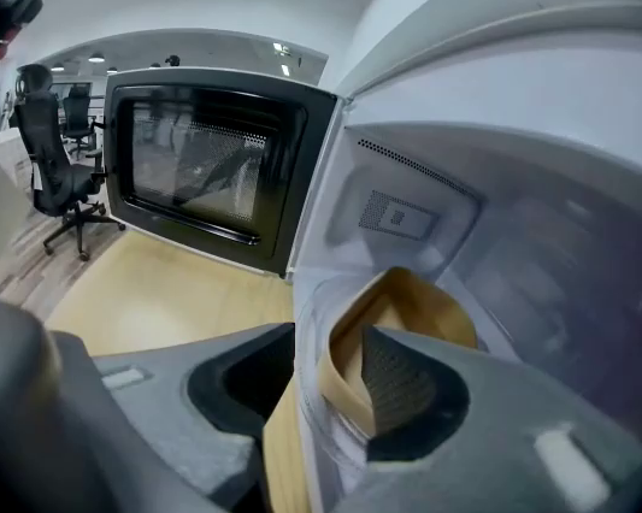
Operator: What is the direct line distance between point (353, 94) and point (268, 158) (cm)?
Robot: 11.2 centimetres.
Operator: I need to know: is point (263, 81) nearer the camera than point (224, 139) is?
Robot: Yes.
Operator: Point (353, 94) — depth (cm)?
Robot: 12.4 centimetres.
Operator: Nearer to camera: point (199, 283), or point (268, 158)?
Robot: Point (268, 158).
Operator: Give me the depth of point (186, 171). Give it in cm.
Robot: 19.7 centimetres.
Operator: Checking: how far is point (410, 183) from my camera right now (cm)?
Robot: 20.9 centimetres.
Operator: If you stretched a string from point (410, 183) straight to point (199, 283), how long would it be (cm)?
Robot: 31.6 centimetres.
